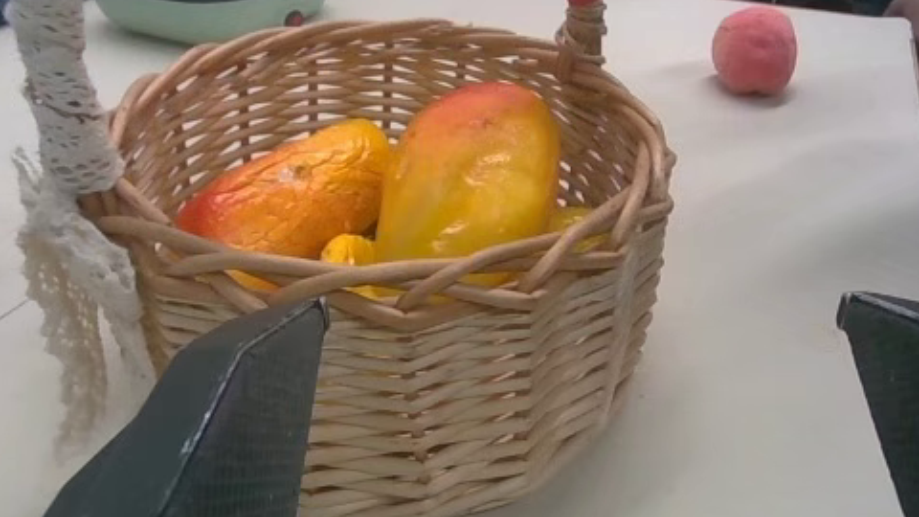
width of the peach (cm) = 6.0
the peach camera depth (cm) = 53.8
